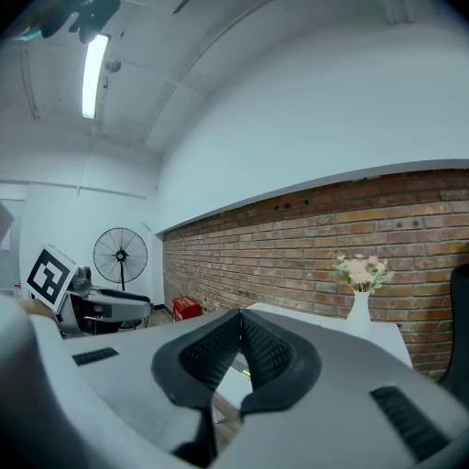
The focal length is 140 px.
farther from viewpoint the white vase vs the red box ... The red box.
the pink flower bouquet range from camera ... 14.7 inches.
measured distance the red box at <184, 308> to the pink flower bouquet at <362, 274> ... 55.8 inches.
